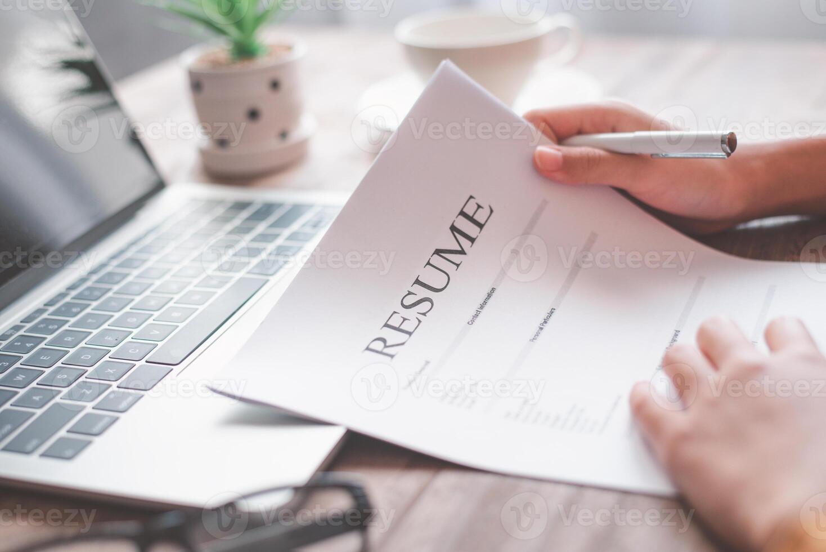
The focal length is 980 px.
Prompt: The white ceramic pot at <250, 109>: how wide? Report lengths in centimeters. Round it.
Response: 7

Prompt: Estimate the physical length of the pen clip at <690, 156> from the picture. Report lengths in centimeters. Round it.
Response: 4

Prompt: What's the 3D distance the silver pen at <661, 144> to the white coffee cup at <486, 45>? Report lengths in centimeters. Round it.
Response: 16

